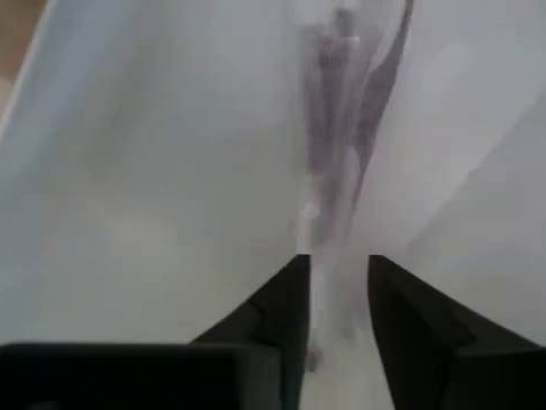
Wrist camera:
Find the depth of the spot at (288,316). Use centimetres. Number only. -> 6.7
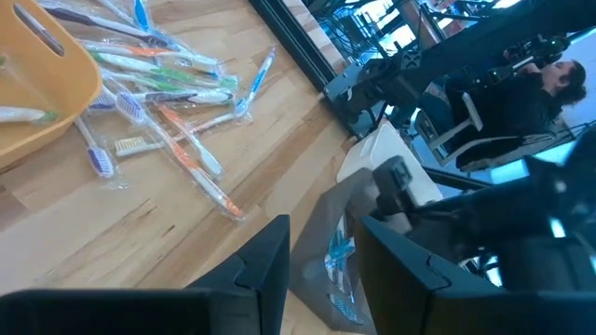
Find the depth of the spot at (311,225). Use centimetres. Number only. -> 43.4
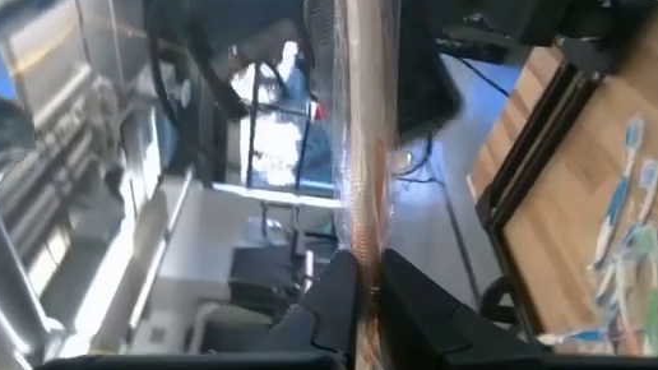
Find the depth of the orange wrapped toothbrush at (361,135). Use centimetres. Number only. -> 9.7
